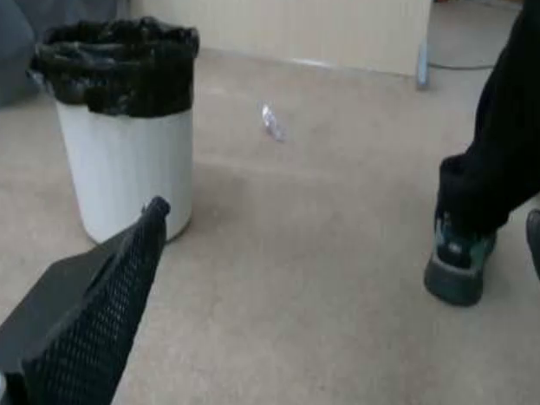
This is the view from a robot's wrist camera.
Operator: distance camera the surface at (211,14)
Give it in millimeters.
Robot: ~1786 mm
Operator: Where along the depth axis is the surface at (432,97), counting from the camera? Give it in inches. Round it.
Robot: ~59 in
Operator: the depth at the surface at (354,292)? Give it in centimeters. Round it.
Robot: ~68 cm
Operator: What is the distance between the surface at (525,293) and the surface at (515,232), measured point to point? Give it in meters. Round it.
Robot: ~0.18 m
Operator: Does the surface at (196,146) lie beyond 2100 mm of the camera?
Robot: nope
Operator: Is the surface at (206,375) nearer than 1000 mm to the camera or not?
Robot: yep
